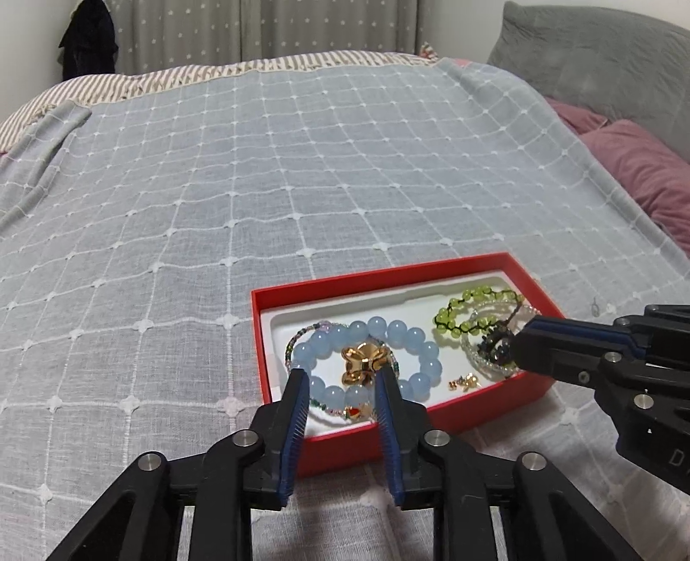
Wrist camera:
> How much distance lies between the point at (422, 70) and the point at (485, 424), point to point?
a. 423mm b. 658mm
b. 658mm
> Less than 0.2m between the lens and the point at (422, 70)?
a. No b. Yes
a. No
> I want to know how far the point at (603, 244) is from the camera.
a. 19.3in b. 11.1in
b. 11.1in
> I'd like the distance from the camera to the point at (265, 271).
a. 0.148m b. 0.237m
b. 0.237m
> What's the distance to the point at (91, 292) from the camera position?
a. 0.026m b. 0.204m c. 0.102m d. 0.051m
b. 0.204m
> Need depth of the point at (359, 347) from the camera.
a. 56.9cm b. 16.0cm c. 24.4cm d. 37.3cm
b. 16.0cm
